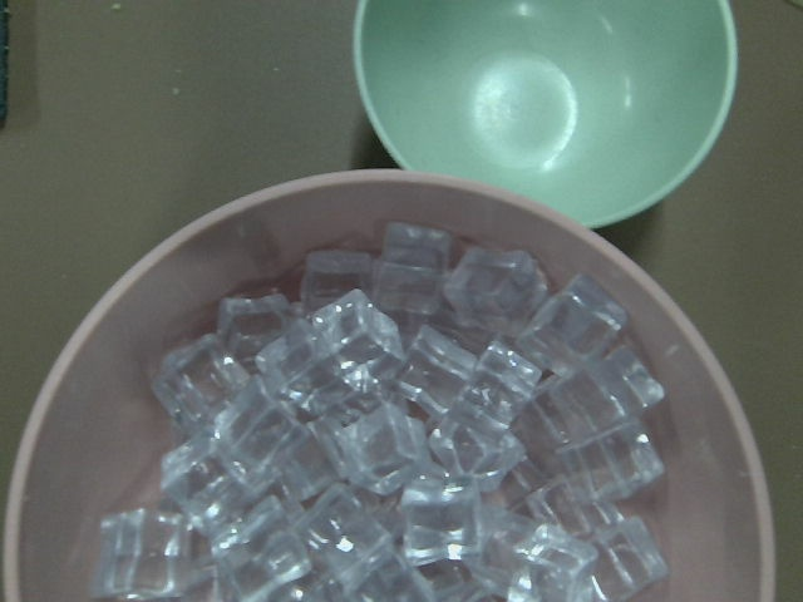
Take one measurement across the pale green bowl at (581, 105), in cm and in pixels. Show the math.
True size: about 12.6 cm
Edges: (368, 113), (727, 113)
Size in the image = 727 - 368 = 359 px
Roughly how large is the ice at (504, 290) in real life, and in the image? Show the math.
True size: about 2.9 cm
Edges: (460, 261), (534, 311)
Size in the image = sqrt((534 - 460)^2 + (311 - 261)^2) = 89 px
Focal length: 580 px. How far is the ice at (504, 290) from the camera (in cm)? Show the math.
Distance from the camera = focal length * true size / size in the image = 580 * 2.9 / 89 = 18.9 cm
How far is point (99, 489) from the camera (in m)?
0.18
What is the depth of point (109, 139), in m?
0.26
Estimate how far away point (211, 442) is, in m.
0.19
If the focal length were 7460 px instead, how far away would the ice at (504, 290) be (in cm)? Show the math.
Distance from the camera = focal length * true size / size in the image = 7460 * 2.9 / 89 = 243.1 cm
